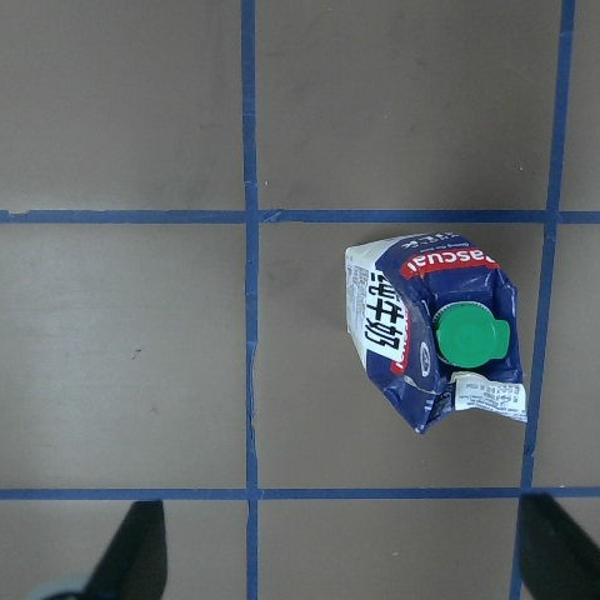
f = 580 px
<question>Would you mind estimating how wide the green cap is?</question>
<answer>around 0.035 m</answer>
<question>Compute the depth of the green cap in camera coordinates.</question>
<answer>around 0.282 m</answer>
